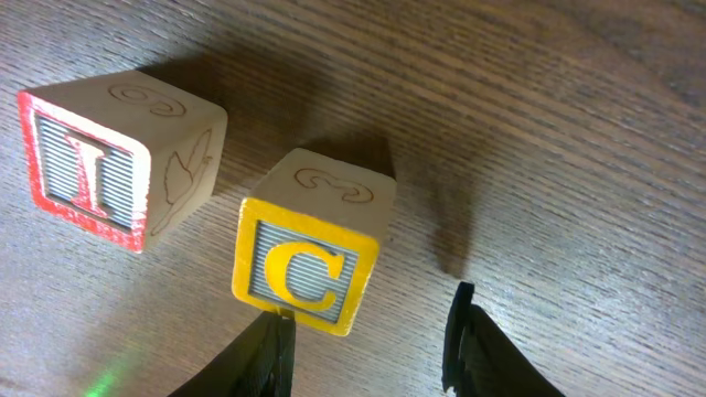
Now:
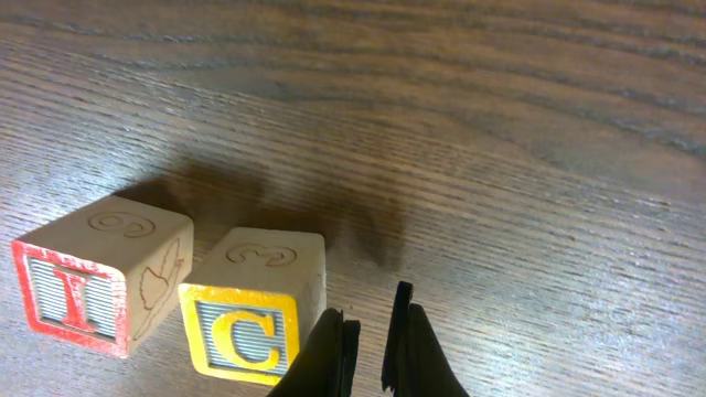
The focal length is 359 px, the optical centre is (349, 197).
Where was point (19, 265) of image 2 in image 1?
[25, 124]
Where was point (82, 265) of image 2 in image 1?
[101, 135]
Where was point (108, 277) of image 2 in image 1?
[131, 154]
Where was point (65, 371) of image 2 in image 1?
[67, 267]
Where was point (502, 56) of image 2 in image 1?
out of view
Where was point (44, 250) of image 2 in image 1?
[57, 110]
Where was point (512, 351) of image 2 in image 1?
[559, 311]
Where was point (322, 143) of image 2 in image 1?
[402, 34]
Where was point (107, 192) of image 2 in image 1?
[130, 66]
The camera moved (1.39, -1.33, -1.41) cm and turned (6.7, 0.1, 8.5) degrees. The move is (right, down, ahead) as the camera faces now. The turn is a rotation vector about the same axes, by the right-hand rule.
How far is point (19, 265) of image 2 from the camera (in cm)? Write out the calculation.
Same point in image 1: (25, 124)
Lens distortion: small
With the camera's turn undone = (25, 124) rotated by (-6.7, -0.1, -8.5) degrees = (23, 215)
Shift in y = 215 - 265 = -50 px
Pixels from centre = 215 - 197 = 18 px
Depth = (focal length · move down - pixels from centre · move ahead) / shift = (359 · (-1.33) - 18 · (-1.41)) / (-50) = (-477.47 - (-25.38)) / (-50) = -452.09 / (-50) = 9.0 cm
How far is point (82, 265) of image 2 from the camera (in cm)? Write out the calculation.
Same point in image 1: (101, 135)
Lens distortion: small
With the camera's turn undone = (101, 135) rotated by (-6.7, -0.1, -8.5) degrees = (99, 214)
Shift in y = 214 - 265 = -51 px
Pixels from centre = 214 - 197 = 17 px
Depth = (focal length · move down - pixels from centre · move ahead) / shift = (359 · (-1.33) - 17 · (-1.41)) / (-51) = (-477.47 - (-23.97)) / (-51) = -453.5 / (-51) = 8.9 cm
